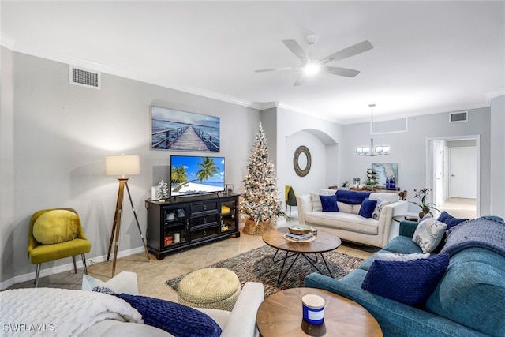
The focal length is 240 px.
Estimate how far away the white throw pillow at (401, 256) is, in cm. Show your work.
Opposite edges: (373, 254), (429, 257)
Real size ≈ 39.0 cm
Apparent size = √((429 − 373)² + (257 − 254)²) = 56 px
Distance = focal length × real size / apparent size = 240 × 39.0 / 56 = 167.1 cm
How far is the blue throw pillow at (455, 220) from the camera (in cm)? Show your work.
Opposite edges: (442, 211), (468, 220)
Real size ≈ 30.9 cm
Apparent size = √((468 − 442)² + (220 − 211)²) = 28 px
Distance = focal length × real size / apparent size = 240 × 30.9 / 28 = 264.9 cm
